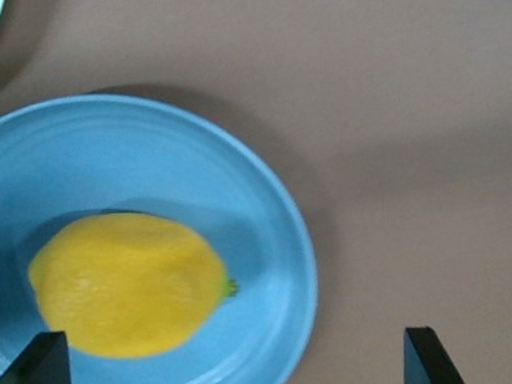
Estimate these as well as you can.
**nearest to the jaws — the blue plate @ (61,161) or the lemon @ (130,283)?**
The lemon is closer.

